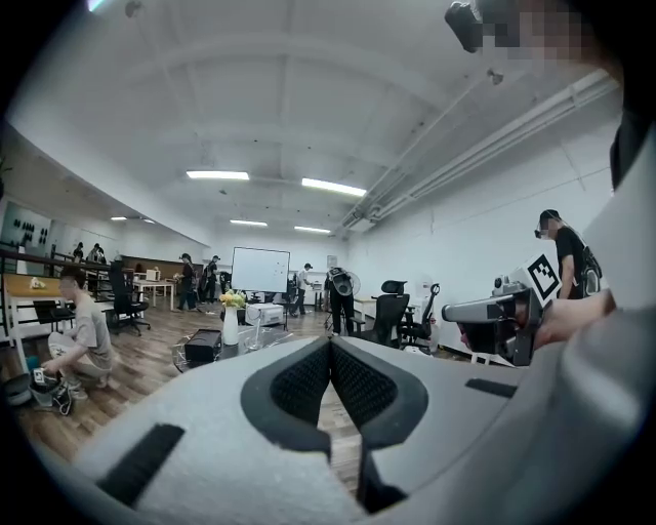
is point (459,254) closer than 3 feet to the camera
Nope.
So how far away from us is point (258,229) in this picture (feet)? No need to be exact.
19 feet.
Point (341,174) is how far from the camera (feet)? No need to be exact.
11 feet.
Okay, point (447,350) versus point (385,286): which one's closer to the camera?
Point (385,286).
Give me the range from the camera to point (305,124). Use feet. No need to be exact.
7 feet.
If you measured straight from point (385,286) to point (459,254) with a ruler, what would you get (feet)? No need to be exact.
5 feet.
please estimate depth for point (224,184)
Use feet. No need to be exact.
11 feet.
